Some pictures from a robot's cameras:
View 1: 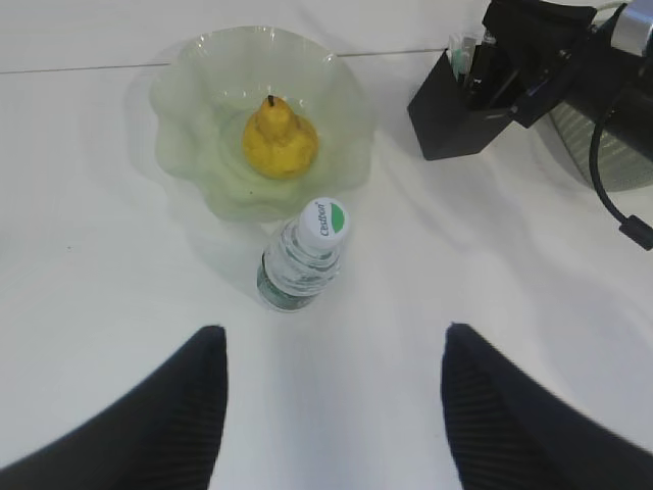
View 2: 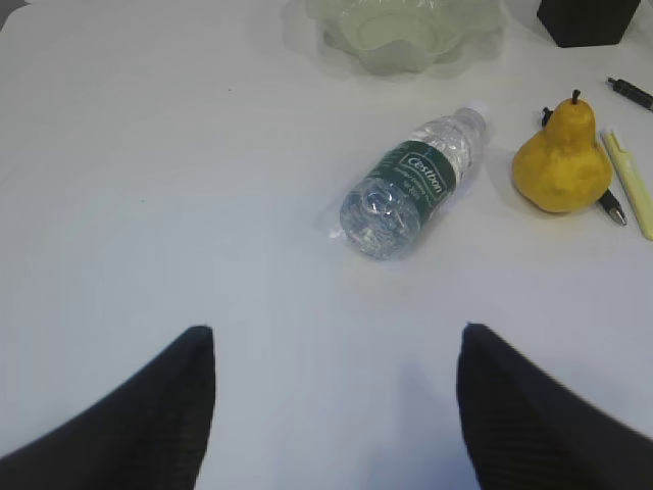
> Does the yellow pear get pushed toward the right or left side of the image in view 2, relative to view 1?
right
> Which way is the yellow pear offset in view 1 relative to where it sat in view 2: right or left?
left
